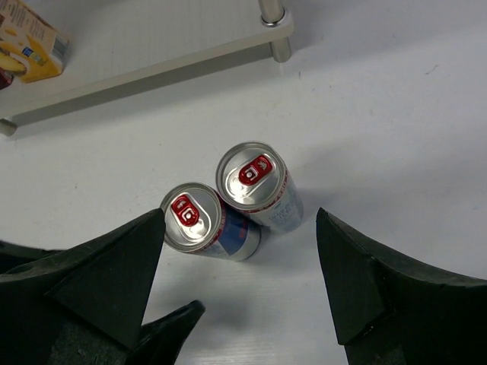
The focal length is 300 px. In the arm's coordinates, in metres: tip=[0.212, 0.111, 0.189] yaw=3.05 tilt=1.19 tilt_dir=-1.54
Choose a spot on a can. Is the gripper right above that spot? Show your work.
Can: pixel (254, 180)
Spot straight below the gripper: (295, 247)
Offset right in the image: about -0.007 m
Offset up in the image: about 0.035 m
Image right, in the arm's axes = (cos(yaw), sin(yaw)) = (cos(3.05), sin(3.05)) = (-0.996, 0.091)
Image up, in the arm's axes = (-sin(yaw), cos(yaw)) = (-0.091, -0.996)
Move = offset right * image right + offset up * image up = -0.007 * (-0.996, 0.091) + 0.035 * (-0.091, -0.996) = (0.004, -0.035) m
New position = tip + move = (0.212, 0.111) + (0.004, -0.035) = (0.216, 0.076) m
Distance to move = sqrt(0.004^2 + (-0.035)^2) = 0.035 m
Lined up (within 0.02 m)? 0.035 >= 0.02, so no
